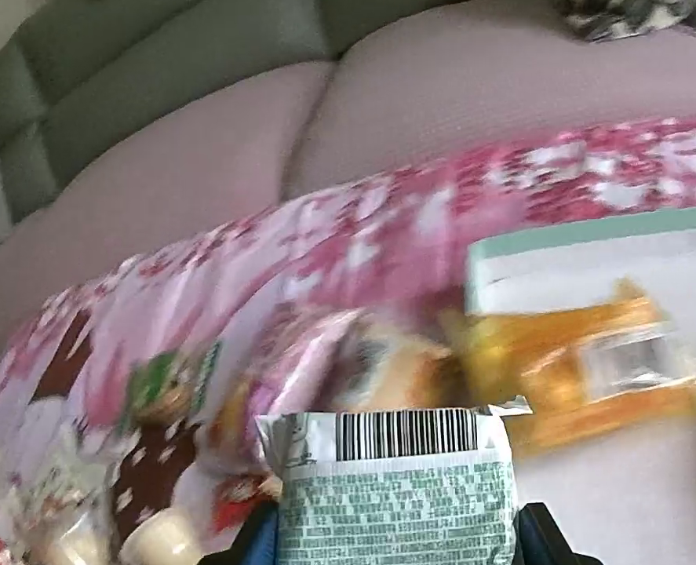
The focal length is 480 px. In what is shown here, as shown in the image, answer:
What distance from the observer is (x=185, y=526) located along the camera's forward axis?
0.706 feet

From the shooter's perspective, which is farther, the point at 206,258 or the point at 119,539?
the point at 206,258

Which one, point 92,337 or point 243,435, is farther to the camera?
point 92,337

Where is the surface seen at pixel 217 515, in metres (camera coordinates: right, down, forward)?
(-0.072, 0.120, 0.228)

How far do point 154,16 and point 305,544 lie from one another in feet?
3.780

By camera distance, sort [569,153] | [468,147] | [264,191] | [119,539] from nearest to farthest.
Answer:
[119,539] < [569,153] < [468,147] < [264,191]

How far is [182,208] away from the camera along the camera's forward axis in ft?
1.887

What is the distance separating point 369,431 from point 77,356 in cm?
39.6

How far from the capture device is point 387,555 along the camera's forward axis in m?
0.091

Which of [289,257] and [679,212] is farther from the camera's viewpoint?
[289,257]

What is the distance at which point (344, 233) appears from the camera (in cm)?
36.1

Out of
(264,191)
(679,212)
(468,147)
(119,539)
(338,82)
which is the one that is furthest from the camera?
(338,82)

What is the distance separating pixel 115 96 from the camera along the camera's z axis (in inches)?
39.14

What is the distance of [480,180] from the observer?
0.342 meters

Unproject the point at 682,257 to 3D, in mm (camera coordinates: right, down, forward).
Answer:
(185, -23, 225)

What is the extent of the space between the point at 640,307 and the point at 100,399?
1.225 feet

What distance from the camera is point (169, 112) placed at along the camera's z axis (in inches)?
38.22

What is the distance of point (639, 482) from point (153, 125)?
1048 millimetres

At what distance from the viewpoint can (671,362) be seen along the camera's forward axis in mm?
150

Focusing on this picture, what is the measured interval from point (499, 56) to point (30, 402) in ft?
1.998

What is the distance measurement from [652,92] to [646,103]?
21 mm

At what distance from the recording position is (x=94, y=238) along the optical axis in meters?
0.650

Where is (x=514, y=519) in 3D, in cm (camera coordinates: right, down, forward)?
(3.6, 5.1, 9.1)
